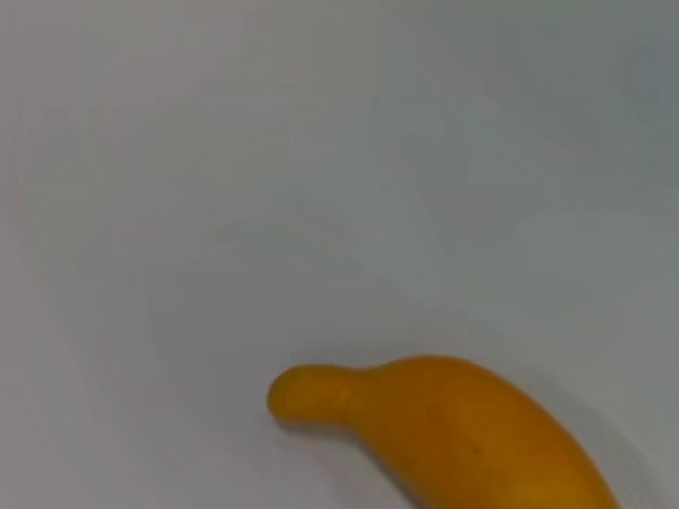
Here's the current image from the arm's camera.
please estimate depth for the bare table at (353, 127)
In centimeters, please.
The depth is 29.4 cm.
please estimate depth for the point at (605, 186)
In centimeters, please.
The depth is 26.2 cm.
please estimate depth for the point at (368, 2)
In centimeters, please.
The depth is 32.5 cm.
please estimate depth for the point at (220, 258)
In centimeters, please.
The depth is 27.7 cm.
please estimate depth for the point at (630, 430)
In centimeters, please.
The depth is 22.2 cm.
